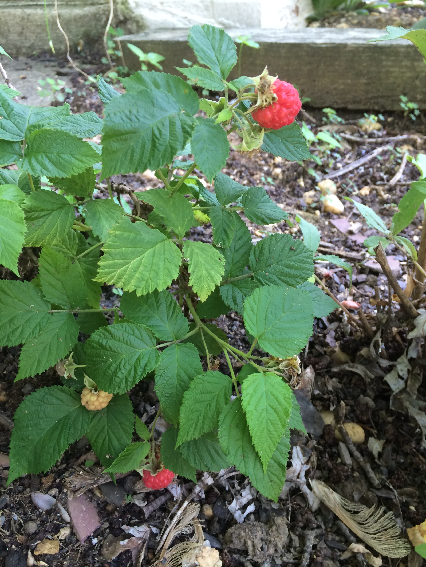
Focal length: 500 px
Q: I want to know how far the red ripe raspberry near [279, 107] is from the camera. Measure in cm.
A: Around 20.9 cm.
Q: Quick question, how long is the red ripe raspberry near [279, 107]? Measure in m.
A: About 0.021 m.
